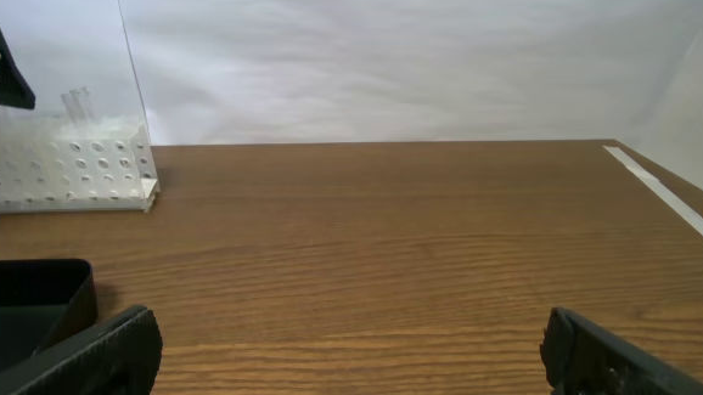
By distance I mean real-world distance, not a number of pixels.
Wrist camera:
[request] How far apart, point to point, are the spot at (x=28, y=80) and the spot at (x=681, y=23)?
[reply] Approx. 94.1 cm.
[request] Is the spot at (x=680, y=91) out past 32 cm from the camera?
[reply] Yes.
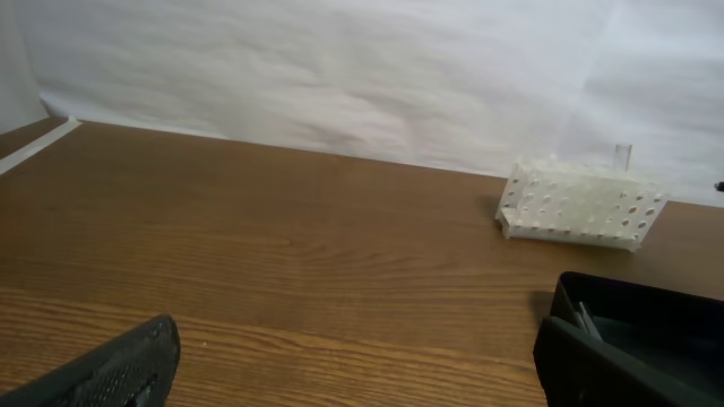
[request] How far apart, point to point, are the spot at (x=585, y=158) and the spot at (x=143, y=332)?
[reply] Approx. 69.1 cm.
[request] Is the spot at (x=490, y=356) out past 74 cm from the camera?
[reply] No.
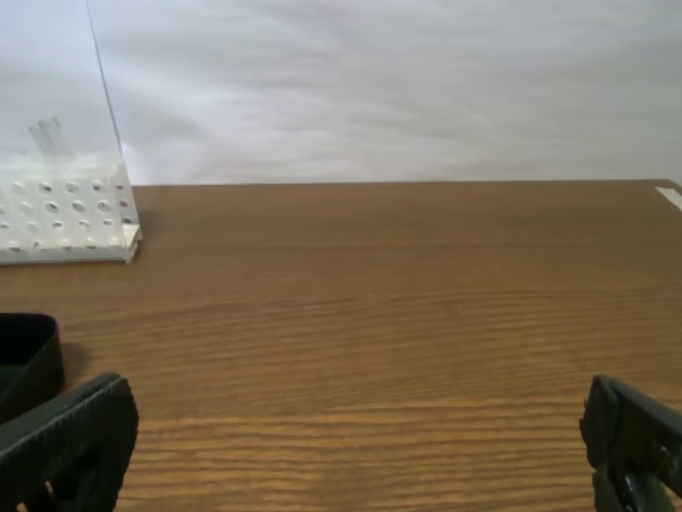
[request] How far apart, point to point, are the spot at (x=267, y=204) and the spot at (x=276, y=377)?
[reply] Approx. 29.0 cm.
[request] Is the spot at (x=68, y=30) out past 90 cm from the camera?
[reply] No.
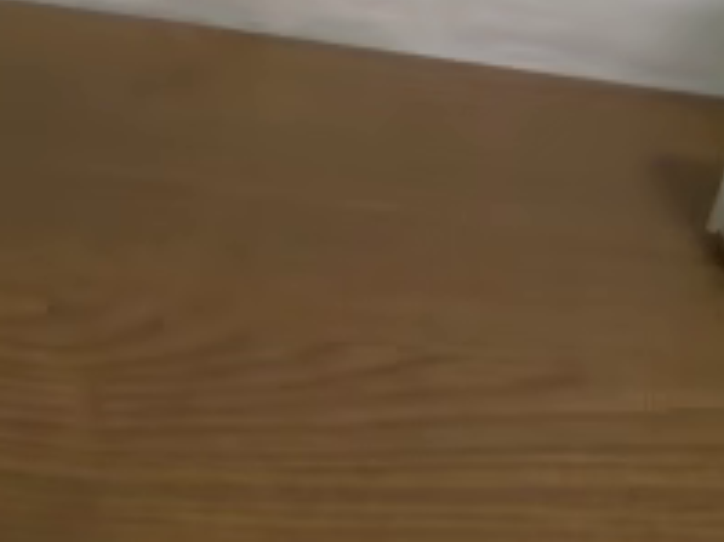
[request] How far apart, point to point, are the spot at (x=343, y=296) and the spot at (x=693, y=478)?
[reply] Approx. 13.5 cm.
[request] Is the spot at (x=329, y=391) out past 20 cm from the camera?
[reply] Yes.
